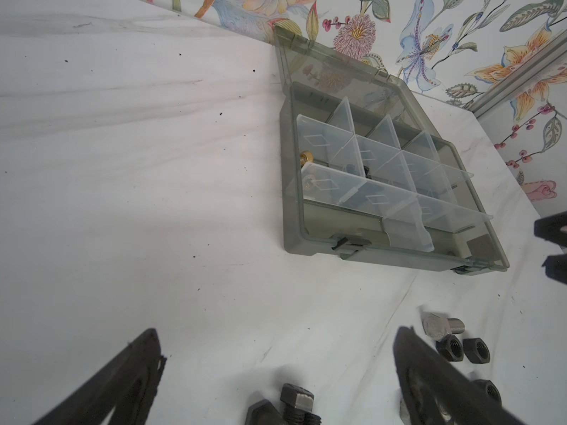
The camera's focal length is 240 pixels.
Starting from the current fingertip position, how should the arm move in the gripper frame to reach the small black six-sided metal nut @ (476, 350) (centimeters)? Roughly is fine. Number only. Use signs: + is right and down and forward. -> 21, 16, 10
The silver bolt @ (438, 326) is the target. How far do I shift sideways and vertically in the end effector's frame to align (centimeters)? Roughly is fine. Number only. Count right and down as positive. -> 17, 13
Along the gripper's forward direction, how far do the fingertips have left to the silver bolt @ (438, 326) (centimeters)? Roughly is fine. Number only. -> 11
